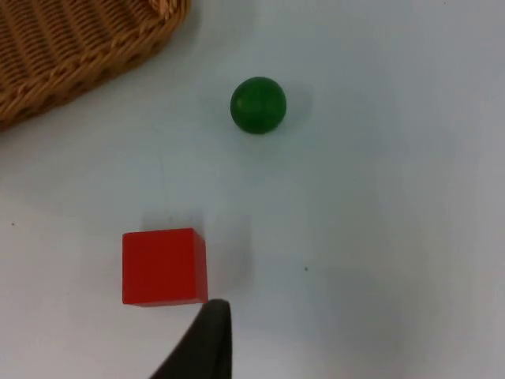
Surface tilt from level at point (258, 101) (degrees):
13 degrees
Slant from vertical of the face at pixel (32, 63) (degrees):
89 degrees
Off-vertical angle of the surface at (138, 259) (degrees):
88 degrees
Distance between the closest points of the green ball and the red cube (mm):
90 millimeters
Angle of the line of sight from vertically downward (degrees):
18 degrees
